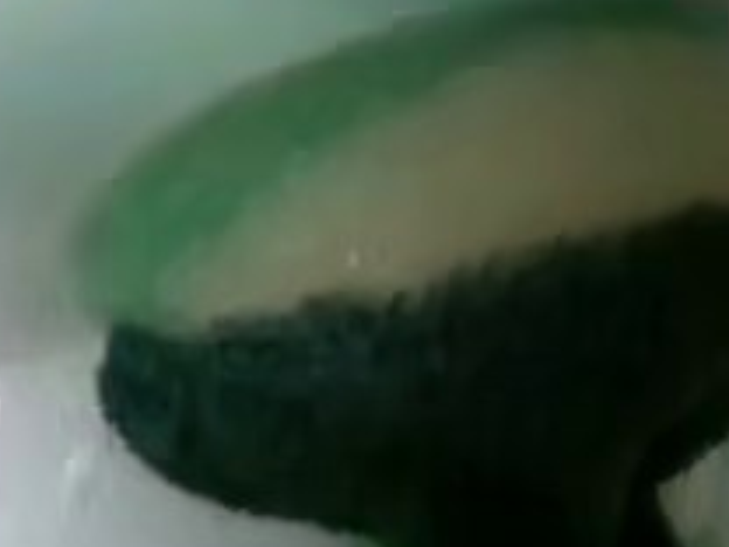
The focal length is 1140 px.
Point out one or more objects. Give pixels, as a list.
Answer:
- green sponge (488, 264)

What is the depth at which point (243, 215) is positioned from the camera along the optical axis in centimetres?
8.0

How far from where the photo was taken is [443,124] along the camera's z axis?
7.8cm

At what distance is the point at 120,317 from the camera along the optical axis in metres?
0.087

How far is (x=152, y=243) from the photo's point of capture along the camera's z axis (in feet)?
0.274

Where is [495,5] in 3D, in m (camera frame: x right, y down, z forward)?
(0.009, -0.019, 0.080)

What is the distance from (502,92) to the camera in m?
0.078

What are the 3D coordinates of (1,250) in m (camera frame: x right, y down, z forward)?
(-0.024, -0.002, 0.084)

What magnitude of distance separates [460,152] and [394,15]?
0.43 inches

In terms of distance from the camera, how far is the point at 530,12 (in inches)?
3.17

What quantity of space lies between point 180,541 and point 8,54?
44mm

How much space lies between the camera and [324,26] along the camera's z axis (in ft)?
0.259

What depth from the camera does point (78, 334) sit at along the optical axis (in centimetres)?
8.8
